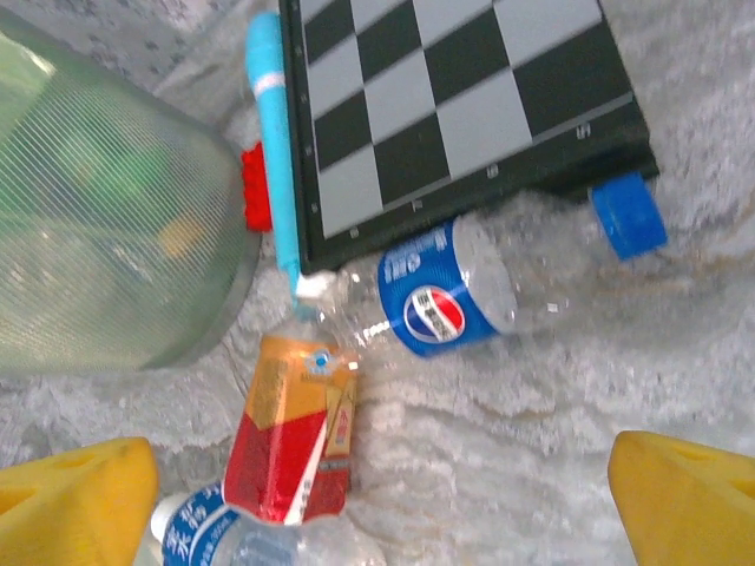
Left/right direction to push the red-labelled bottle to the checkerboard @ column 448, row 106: right.
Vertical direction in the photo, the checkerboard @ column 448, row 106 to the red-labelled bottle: down.
